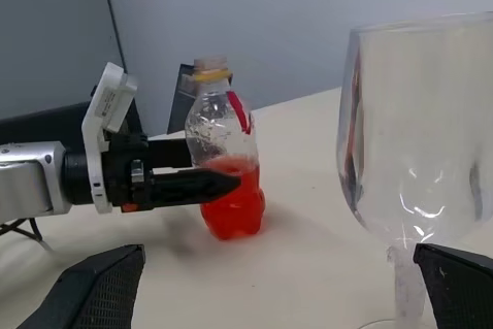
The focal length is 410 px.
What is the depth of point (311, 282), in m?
0.301
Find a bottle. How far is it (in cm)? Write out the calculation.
Position in the image: (221, 142)
Edges: (209, 59), (235, 237)
Apparent span = √((235 − 209)² + (237 − 59)²) = 180 px
Physical span ≈ 15.3 cm
Depth = focal length × physical span / apparent span = 410 × 15.3 / 180 = 34.9 cm
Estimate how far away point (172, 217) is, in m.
0.422
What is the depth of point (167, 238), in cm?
38.6
